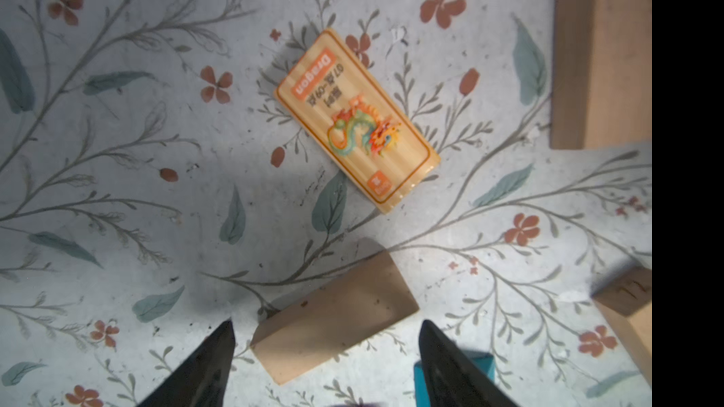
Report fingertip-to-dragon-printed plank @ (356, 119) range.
81 mm
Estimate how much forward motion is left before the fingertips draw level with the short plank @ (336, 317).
8 mm
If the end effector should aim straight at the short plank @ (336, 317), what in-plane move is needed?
right by 5 mm / up by 1 mm
